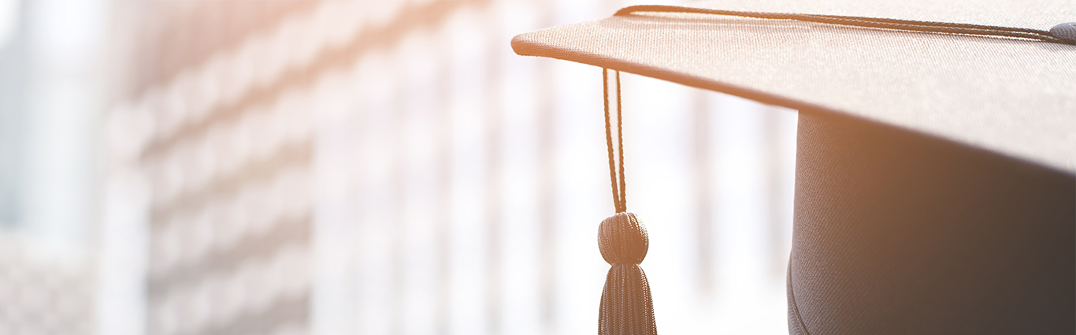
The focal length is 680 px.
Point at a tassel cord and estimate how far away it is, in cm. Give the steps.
Location: (620, 144)
Endpoints: (608, 69), (620, 212)
Apparent size = sqrt((620 - 608)^2 + (212 - 69)^2) = 144 px
Actual size ≈ 5.5 cm
Depth = focal length * actual size / apparent size = 680 * 5.5 / 144 = 26.0 cm
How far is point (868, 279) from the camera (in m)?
0.199
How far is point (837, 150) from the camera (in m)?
0.207
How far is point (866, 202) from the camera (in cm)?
19.8
